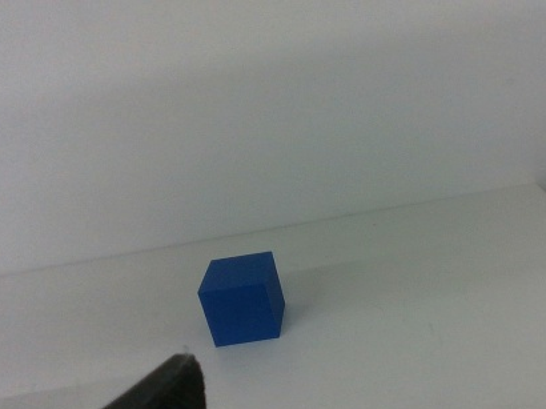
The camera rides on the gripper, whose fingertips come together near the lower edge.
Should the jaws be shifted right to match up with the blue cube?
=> no
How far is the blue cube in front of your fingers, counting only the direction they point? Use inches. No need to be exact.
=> 12 in more.
